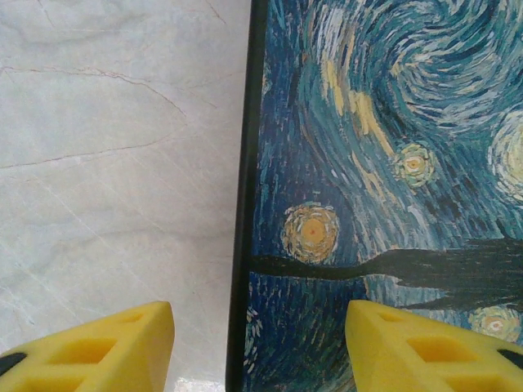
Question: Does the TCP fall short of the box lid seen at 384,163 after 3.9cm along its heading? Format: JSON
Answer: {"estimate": false}

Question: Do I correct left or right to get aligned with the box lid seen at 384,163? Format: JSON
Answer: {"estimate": "right"}

